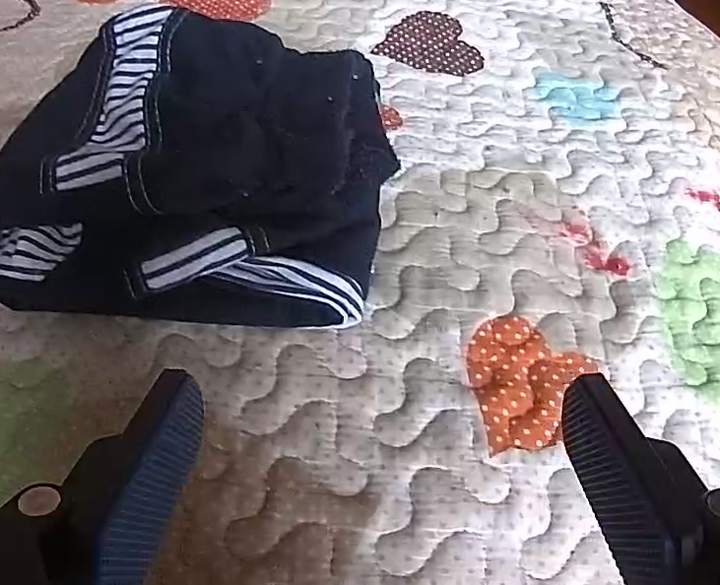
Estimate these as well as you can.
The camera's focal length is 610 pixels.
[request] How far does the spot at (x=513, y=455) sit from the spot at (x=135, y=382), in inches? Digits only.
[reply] 5
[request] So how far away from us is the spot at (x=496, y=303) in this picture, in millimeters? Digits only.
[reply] 240
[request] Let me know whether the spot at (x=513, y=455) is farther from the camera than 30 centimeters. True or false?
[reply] False.
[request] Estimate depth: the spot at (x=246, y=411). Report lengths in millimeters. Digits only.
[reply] 208
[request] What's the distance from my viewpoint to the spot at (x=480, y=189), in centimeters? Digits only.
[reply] 29
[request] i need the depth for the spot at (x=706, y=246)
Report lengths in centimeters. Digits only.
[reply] 26
